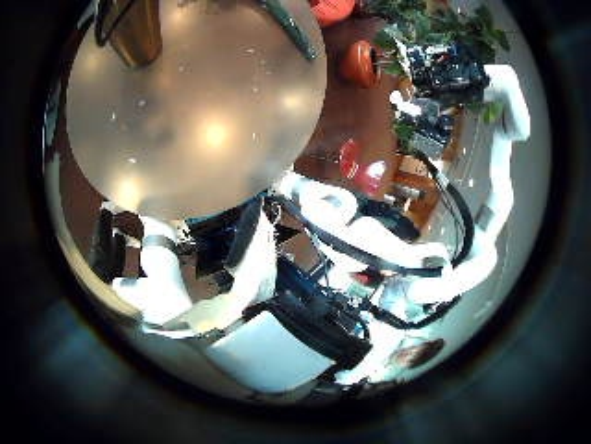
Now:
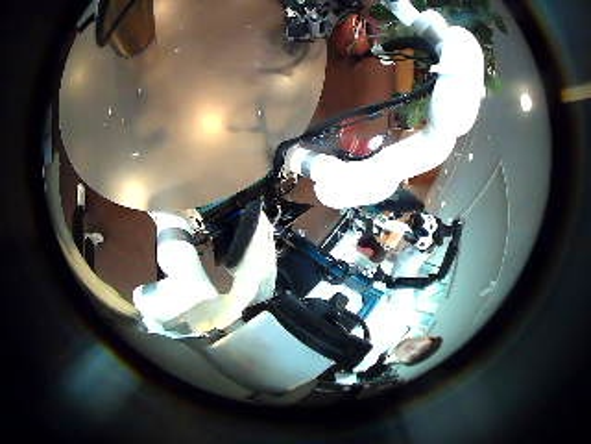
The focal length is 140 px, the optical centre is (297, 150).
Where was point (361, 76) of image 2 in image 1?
[363, 105]
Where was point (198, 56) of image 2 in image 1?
[205, 72]
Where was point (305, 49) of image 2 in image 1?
[308, 74]
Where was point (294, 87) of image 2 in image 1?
[294, 111]
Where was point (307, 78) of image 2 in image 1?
[308, 103]
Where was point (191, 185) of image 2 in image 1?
[183, 195]
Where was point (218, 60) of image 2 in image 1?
[224, 78]
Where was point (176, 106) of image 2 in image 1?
[178, 117]
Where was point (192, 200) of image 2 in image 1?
[182, 213]
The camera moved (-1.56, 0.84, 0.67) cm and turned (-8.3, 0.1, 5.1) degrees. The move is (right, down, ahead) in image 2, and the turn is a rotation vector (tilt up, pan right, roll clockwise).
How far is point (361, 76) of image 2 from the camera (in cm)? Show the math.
Same point in image 1: (363, 105)
Lens distortion: too large to triangulate
Depth by eye ~ 231.1 cm
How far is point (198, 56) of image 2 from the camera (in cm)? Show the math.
Same point in image 1: (205, 72)
Lens distortion: too large to triangulate
Depth by eye ~ 22.7 cm
